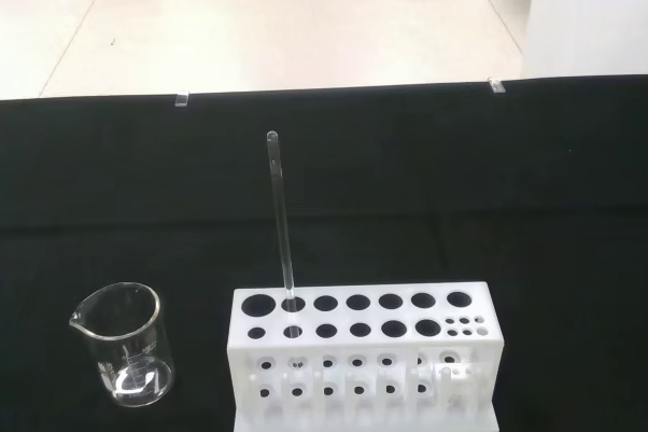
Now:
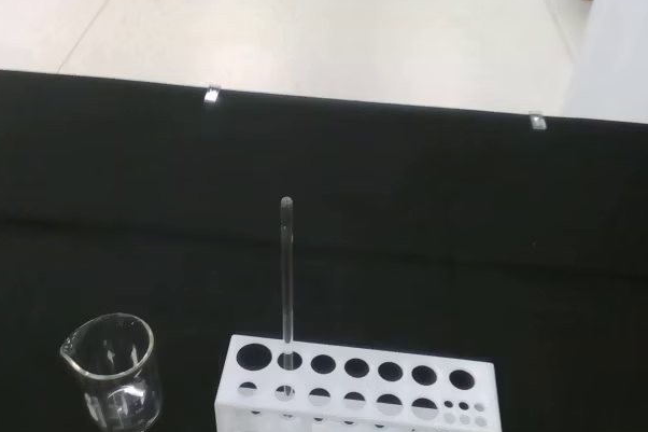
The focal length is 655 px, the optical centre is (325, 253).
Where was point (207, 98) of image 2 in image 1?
[178, 102]
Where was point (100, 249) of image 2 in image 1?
[93, 245]
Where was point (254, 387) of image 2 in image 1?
[262, 330]
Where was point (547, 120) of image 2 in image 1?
[505, 83]
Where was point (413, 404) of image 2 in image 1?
[417, 325]
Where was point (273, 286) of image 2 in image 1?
[267, 256]
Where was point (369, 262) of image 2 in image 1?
[356, 225]
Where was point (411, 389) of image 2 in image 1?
[413, 313]
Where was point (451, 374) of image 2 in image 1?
[448, 296]
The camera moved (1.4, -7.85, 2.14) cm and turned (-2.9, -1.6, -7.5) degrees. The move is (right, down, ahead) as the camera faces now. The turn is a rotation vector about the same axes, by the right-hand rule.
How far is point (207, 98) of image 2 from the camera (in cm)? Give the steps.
In image 1: (178, 102)
Lens distortion: small
With the camera's turn undone = (178, 102) rotated by (2.9, 1.6, 7.5) degrees = (218, 51)
Shift in y = 51 - 98 = -47 px
Pixels from centre = 51 - 253 = -202 px
Depth = (focal length · move down - pixels from centre · move ahead) / shift = (655 · (-7.85) - (-202) · 2.14) / (-47) = (-5141.75 - (-432.28)) / (-47) = -4709.47 / (-47) = 100.2 cm
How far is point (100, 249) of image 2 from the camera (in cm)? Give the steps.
In image 1: (93, 245)
Lens distortion: small
With the camera's turn undone = (93, 245) rotated by (2.9, 1.6, 7.5) degrees = (118, 183)
Shift in y = 183 - 249 = -66 px
Pixels from centre = 183 - 253 = -70 px
Depth = (focal length · move down - pixels from centre · move ahead) / shift = (655 · (-7.85) - (-70) · 2.14) / (-66) = (-5141.75 - (-149.8)) / (-66) = -4991.95 / (-66) = 75.6 cm
